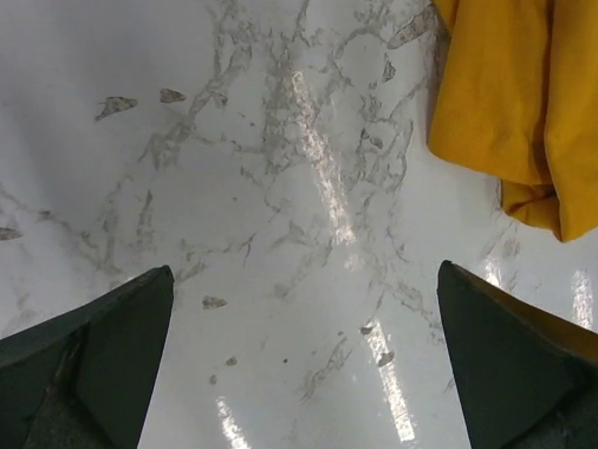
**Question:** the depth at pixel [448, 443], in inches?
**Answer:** 11.6 in

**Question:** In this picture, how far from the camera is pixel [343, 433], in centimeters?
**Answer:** 26.1 cm

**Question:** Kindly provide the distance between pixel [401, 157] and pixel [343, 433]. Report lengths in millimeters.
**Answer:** 157 mm

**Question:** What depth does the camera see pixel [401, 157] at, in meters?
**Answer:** 0.215 m

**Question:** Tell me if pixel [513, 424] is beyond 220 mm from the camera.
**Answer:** no

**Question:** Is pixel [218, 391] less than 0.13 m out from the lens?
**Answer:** no

